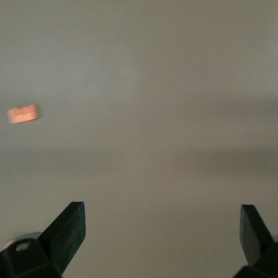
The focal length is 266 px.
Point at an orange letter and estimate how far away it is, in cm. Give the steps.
Location: (24, 114)
Edges: (8, 117), (39, 111)
Size in pixels = √((39 - 8)² + (117 - 111)²) = 32 px
True size ≈ 4.4 cm
Distance = focal length · true size / size in pixels = 266 · 4.4 / 32 = 36.6 cm
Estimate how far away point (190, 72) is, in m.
0.372
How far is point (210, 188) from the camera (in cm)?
39.0
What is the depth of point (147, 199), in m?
0.390
